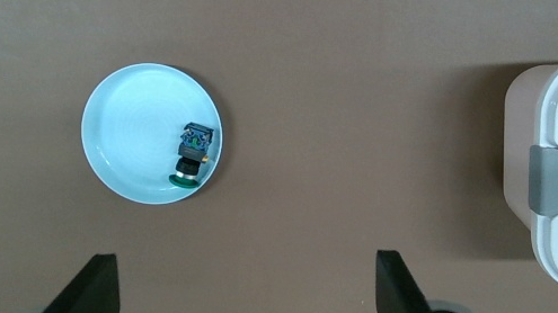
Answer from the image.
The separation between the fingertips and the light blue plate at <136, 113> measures 44 centimeters.
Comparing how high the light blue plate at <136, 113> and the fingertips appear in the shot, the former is higher.
